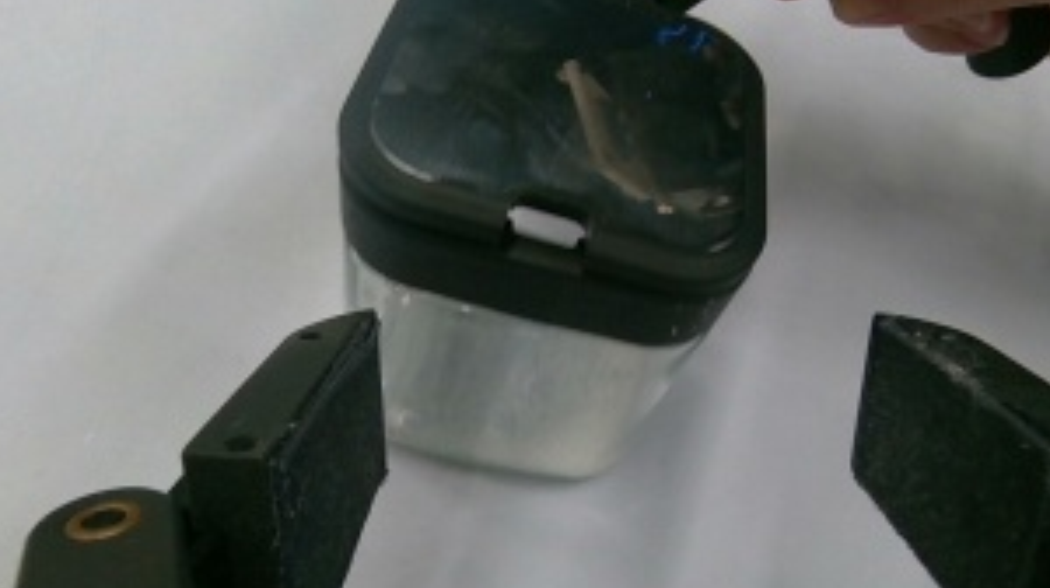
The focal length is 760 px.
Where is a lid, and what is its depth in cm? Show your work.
Pixel: (554, 173)
Endpoints: (355, 85), (762, 201)
Apparent size = √((762 − 355)² + (201 − 85)²) = 423 px
True size ≈ 7.4 cm
Distance from the camera = focal length × true size / apparent size = 760 × 7.4 / 423 = 13.3 cm
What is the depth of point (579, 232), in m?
0.123
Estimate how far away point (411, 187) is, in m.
0.119
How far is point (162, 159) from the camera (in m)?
0.217
